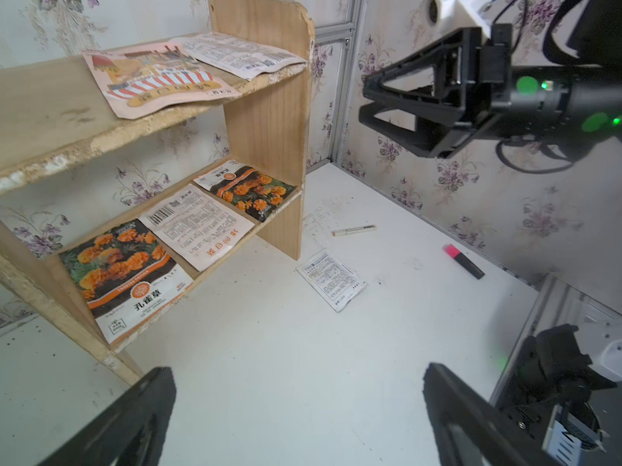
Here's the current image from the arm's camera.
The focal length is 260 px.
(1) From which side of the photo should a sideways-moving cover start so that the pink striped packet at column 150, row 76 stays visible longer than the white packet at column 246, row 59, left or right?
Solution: right
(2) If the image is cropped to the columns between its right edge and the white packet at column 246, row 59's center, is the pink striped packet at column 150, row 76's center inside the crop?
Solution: no
